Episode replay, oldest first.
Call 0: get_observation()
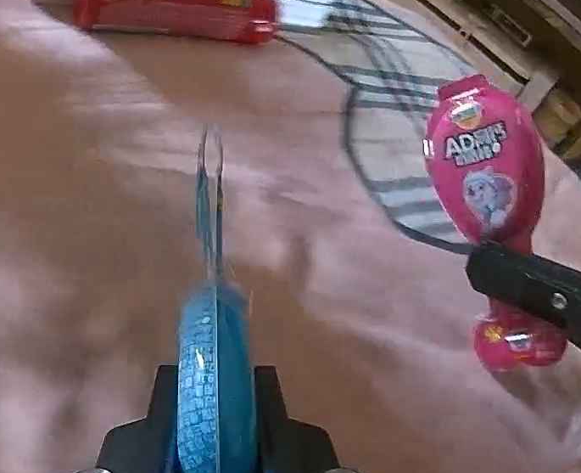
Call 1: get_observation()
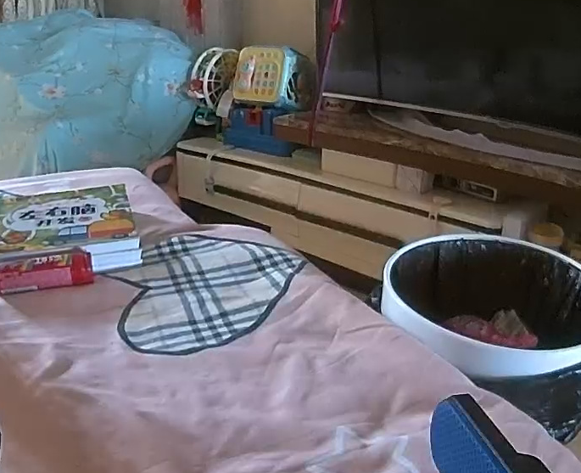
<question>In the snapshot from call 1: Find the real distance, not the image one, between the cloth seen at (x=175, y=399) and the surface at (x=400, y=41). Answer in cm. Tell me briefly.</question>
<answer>Just about 134.8cm.</answer>
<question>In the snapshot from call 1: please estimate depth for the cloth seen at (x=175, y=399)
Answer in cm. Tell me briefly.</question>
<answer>I'd estimate 30.4cm.</answer>
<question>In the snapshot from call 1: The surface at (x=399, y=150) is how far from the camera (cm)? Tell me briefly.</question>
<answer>The surface at (x=399, y=150) sits about 127.3cm away.</answer>
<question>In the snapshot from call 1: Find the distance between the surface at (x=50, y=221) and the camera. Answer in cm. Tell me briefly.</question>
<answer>Looks like 50.8cm.</answer>
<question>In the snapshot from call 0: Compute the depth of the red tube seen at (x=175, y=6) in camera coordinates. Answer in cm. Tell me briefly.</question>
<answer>The camera is 20.6cm from the red tube seen at (x=175, y=6).</answer>
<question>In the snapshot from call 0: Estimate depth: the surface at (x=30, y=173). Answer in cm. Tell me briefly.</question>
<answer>The camera is 14.7cm from the surface at (x=30, y=173).</answer>
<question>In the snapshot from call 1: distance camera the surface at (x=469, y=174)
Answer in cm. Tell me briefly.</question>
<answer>It's roughly 117.1cm from the lens.</answer>
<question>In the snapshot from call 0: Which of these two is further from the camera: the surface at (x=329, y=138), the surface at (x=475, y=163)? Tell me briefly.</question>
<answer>the surface at (x=329, y=138)</answer>
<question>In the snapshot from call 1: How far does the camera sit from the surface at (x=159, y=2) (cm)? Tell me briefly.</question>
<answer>Maybe 220.9cm.</answer>
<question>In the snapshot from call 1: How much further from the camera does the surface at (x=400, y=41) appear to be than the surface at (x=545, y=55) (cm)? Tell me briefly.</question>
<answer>by 26.1cm</answer>
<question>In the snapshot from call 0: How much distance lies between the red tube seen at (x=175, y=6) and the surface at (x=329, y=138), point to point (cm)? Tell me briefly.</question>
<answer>Close to 8.8cm.</answer>
